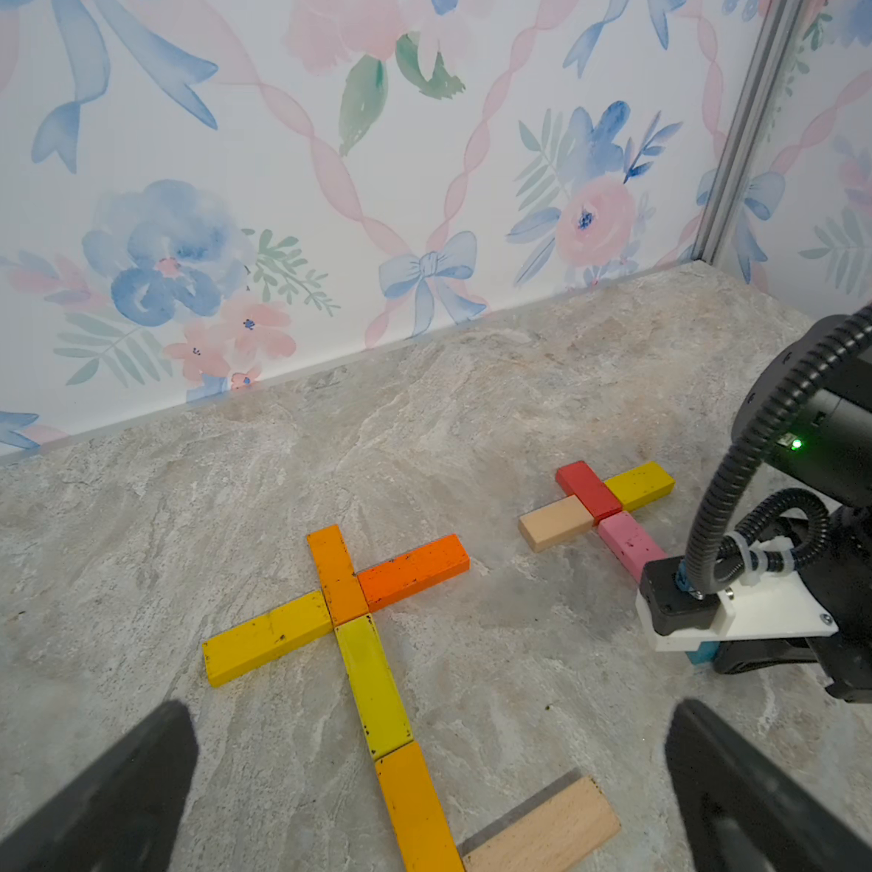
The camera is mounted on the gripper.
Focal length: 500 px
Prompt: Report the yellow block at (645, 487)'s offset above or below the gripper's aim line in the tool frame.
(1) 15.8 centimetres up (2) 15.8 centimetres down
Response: (2) 15.8 centimetres down

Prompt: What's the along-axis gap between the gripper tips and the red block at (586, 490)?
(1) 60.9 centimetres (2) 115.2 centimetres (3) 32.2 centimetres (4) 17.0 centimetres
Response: (3) 32.2 centimetres

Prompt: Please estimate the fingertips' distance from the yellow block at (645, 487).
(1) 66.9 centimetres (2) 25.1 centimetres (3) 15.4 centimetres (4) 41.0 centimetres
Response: (4) 41.0 centimetres

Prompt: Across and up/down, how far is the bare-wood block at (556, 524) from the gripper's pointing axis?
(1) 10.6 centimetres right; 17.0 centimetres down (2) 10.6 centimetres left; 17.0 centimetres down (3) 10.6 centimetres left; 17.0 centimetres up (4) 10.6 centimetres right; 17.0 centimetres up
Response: (1) 10.6 centimetres right; 17.0 centimetres down

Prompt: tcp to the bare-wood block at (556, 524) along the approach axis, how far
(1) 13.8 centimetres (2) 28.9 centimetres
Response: (2) 28.9 centimetres

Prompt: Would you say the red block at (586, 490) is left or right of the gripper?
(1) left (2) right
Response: (2) right

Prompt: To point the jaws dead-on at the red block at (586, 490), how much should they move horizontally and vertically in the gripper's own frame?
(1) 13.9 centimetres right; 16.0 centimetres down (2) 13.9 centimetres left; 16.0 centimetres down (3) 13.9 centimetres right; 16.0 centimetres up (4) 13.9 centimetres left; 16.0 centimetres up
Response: (1) 13.9 centimetres right; 16.0 centimetres down

